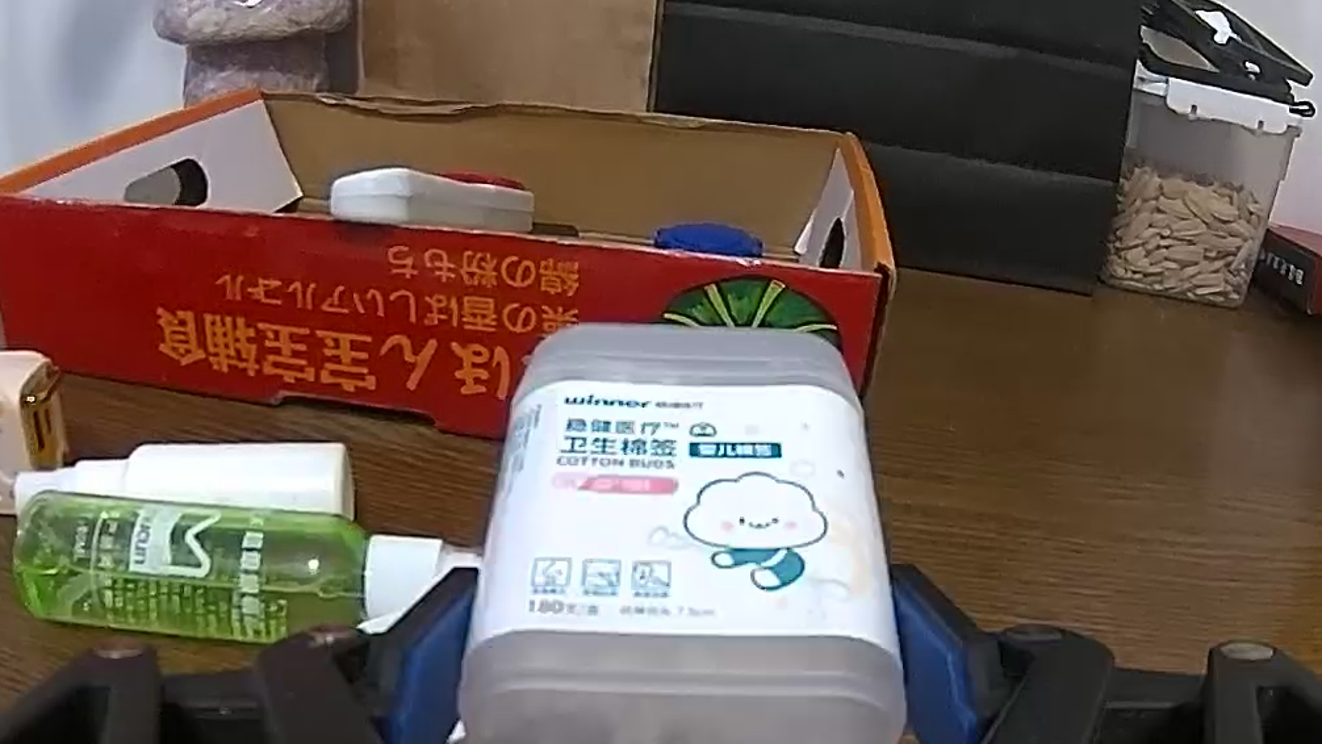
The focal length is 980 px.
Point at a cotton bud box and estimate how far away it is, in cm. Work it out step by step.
Position in the image: (682, 560)
Endpoints: (481, 569), (889, 579)
Apparent span = sqrt((889 - 481)^2 + (579 - 569)^2) = 408 px
Actual span: about 5.4 cm
Distance = focal length * actual span / apparent span = 980 * 5.4 / 408 = 13.0 cm
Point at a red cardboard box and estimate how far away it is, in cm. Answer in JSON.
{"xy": [367, 317], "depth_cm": 29.5}
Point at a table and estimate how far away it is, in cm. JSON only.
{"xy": [1142, 526], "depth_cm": 29.3}
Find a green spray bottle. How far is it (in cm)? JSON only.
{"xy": [192, 560], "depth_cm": 19.4}
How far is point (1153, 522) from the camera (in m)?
0.296
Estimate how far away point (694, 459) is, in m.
0.143
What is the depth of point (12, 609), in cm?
20.3
